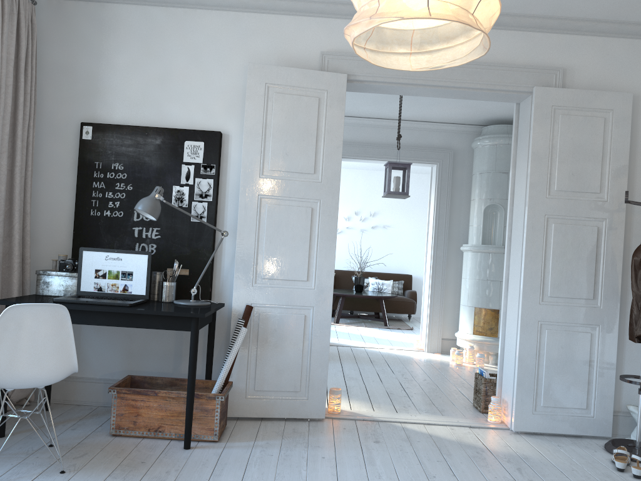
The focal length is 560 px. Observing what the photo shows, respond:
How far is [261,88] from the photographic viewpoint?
3652 millimetres

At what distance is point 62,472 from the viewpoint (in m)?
2.65

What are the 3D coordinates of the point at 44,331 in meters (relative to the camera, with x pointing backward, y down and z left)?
(-2.55, 0.37, 1.27)

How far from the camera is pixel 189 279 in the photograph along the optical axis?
3.75 metres

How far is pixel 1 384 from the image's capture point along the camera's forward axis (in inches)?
99.3

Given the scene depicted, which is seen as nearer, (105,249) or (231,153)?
(105,249)

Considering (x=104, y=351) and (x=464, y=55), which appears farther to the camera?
(x=104, y=351)

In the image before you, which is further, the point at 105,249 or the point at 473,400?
the point at 473,400

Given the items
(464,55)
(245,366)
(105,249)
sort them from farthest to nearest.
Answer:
(245,366), (105,249), (464,55)

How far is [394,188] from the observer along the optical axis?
17.0ft

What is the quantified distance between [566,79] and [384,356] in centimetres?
362

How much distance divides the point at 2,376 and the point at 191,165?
179 cm

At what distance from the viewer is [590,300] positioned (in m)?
3.75

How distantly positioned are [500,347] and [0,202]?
3.50 meters

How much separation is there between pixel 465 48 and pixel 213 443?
264cm

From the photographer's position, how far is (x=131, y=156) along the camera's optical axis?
3.75 m

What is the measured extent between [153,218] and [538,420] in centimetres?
284

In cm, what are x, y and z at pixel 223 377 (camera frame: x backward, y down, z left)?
(-337, 77, 59)

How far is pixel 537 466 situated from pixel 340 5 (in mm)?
3128

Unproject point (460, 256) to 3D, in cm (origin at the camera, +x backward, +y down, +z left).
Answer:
(-686, 7, -173)

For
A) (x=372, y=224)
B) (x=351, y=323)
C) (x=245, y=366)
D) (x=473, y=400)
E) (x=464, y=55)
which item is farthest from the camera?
(x=372, y=224)

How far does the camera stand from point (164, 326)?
10.1 ft

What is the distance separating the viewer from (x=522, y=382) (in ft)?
12.2
